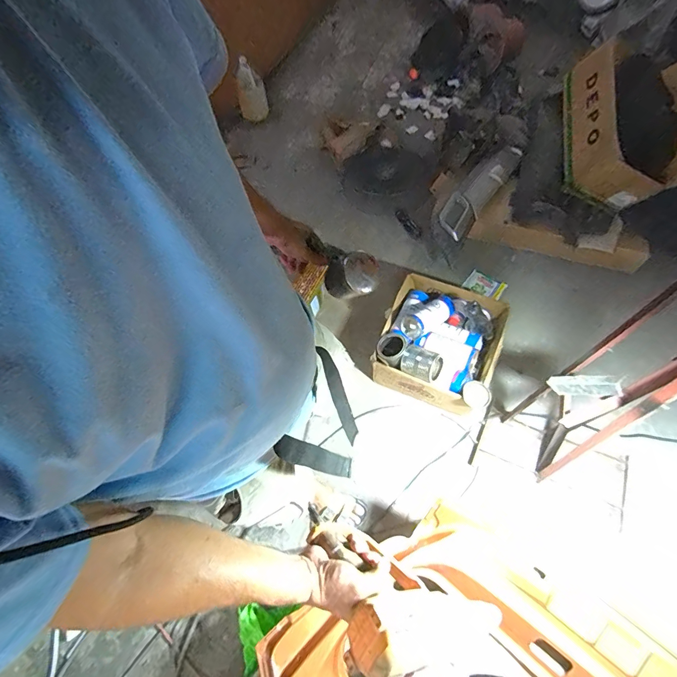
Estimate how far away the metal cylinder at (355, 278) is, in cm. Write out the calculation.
Edge pixels: (324, 275), (379, 275)
Actual span: about 10.4 cm
Span in pixels = 379 - 324 = 55 px
Focal length: about 380 px
Depth = focal length * actual span / span in pixels = 380 * 10.4 / 55 = 71.9 cm
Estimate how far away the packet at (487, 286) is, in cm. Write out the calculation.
Edge pixels: (466, 278), (502, 294)
Actual span: about 16.6 cm
Span in pixels = sqrt((502 - 466)^2 + (294 - 278)^2) = 39 px
Depth = focal length * actual span / span in pixels = 380 * 16.6 / 39 = 161.7 cm
